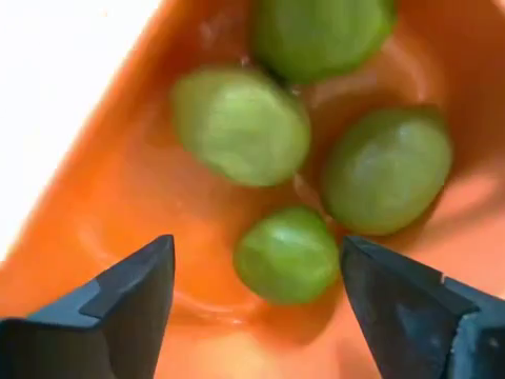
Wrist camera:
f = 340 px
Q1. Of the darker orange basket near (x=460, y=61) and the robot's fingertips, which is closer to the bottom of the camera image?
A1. the robot's fingertips

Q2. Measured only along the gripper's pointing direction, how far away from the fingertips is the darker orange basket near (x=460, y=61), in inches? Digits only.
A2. 2.2

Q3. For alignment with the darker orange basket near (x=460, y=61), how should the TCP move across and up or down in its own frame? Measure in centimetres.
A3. 8.5 right and 5.6 up

